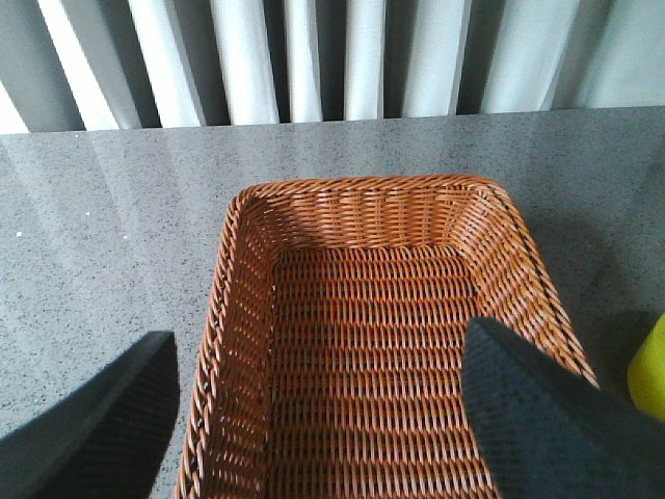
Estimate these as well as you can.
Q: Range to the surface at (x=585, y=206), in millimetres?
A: ~533 millimetres.
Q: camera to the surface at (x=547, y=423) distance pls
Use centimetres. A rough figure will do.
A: ~8 centimetres.
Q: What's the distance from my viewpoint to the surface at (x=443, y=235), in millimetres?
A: ~473 millimetres.
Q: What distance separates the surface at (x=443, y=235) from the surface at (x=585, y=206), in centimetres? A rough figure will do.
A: ~17 centimetres.
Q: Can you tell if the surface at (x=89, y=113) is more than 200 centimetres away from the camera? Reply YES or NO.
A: NO.
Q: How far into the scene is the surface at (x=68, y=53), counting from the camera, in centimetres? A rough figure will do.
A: ~58 centimetres.
